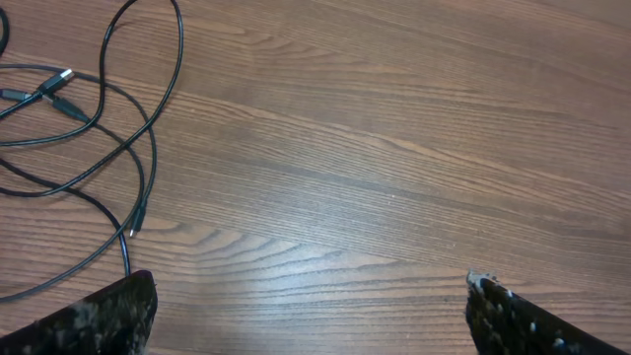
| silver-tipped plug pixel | (62, 75) |
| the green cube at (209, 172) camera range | Not visible |
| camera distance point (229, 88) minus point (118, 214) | 7.7 centimeters |
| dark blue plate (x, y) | Not found |
